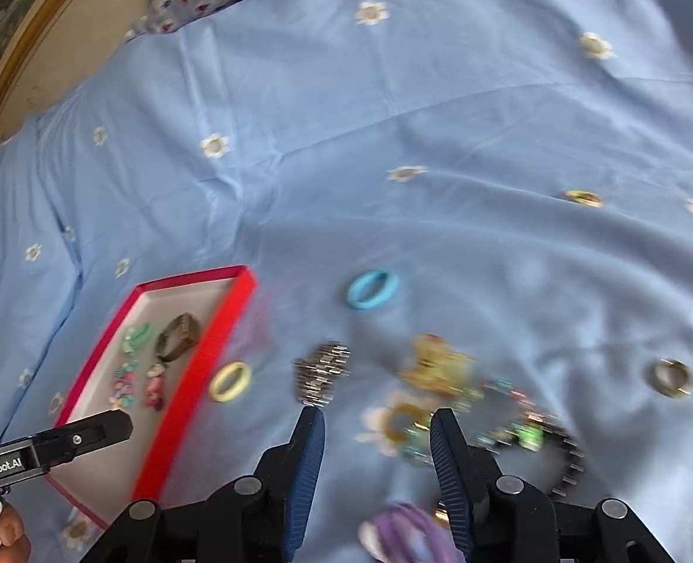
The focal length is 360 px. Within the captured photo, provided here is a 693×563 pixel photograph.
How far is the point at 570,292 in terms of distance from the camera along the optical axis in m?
0.205

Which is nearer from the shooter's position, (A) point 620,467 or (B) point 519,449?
(A) point 620,467

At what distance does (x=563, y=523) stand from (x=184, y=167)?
0.660 meters

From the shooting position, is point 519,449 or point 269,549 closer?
point 269,549

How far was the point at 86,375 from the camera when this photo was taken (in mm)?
355

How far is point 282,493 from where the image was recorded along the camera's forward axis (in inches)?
2.79

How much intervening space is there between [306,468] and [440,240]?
0.240 metres

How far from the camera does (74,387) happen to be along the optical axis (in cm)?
33.6

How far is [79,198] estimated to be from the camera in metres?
0.681

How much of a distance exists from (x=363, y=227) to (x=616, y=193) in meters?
0.248

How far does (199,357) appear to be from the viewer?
0.958 ft

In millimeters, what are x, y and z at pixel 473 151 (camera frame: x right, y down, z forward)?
(144, -156, 388)

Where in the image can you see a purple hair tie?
[416,546]

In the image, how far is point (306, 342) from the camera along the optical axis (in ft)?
0.937

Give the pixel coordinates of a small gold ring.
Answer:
(672,379)

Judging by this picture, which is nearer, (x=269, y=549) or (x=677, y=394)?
(x=269, y=549)

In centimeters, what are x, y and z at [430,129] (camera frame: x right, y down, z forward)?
(10.4, -19.8, 43.3)

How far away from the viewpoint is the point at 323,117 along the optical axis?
0.504 metres

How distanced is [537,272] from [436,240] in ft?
0.303
